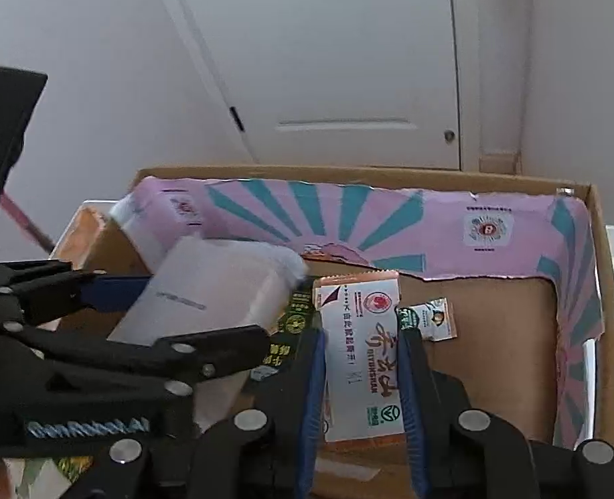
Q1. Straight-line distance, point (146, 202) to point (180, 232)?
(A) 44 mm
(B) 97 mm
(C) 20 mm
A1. (A)

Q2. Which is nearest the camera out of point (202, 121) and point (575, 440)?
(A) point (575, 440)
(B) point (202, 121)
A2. (A)

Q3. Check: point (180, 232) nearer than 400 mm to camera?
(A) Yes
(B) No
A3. (A)

